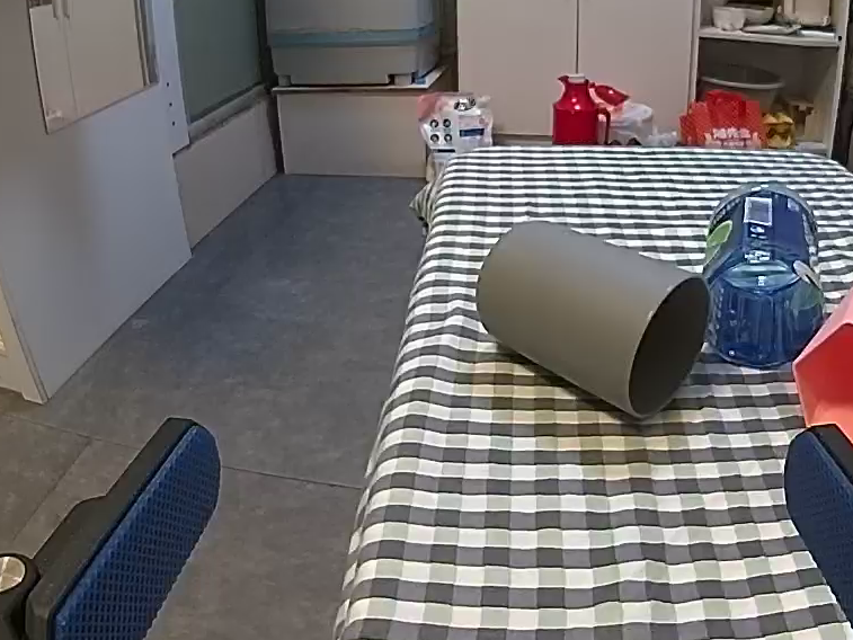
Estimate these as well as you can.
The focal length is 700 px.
(1) Toward which side of the frame must the blue plastic bottle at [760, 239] be moved to get to the grey cup? Say left or right.
Solution: left
(2) Is the grey cup less broad than 3 centimetres? True or false?
Solution: False.
